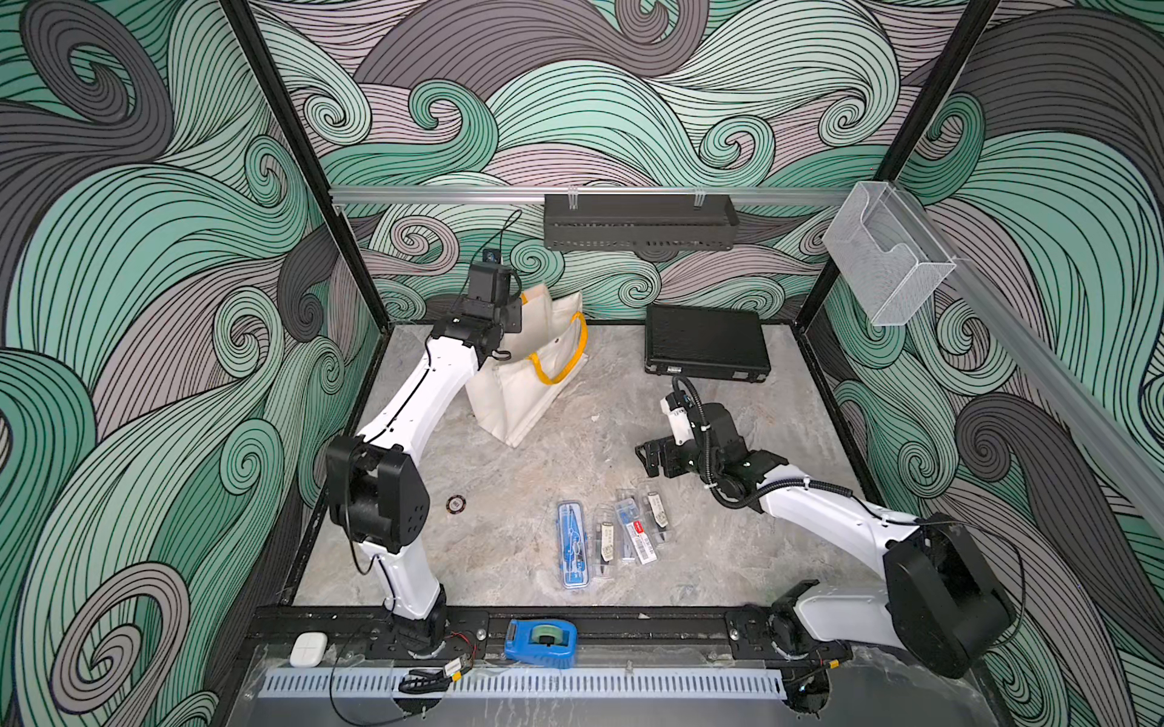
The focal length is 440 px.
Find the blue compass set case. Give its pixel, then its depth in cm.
(572, 531), 85.1 cm
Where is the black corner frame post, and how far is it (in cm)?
(975, 17), 71.9 cm
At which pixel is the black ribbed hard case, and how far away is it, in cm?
(673, 332), 114.3 cm
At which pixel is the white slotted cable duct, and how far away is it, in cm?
(272, 684), 71.1 cm
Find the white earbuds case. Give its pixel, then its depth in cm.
(308, 650), 72.1 cm
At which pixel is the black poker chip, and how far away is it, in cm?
(456, 504), 90.1 cm
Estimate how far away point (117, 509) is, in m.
0.55
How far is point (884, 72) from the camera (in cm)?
80.3
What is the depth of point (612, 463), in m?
0.96
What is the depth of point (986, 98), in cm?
73.1
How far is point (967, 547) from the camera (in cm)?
43.9
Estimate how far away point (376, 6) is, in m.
0.74
